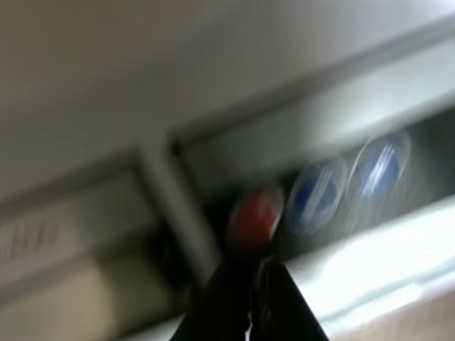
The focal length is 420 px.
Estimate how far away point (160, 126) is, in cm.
8.6
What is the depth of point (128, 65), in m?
0.084
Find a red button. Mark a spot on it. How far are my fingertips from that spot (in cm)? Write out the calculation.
Where the fingertips would meet: at (248, 289), depth ≈ 9.5 cm
Red button: at (253, 215), depth ≈ 9.1 cm
Forward = object depth - fingertip depth = 9.1 - 9.5 = -0.4 cm
Right of the fingertips ≈ 0.1 cm
Down from the fingertips ≈ -1.8 cm
Distance = √(forward² + right² + down²) = √((-0.4)² + 0.1² + (-1.8)²) = 1.8 cm
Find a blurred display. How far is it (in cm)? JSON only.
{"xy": [3, 250], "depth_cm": 8.8}
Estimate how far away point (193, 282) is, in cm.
9.5
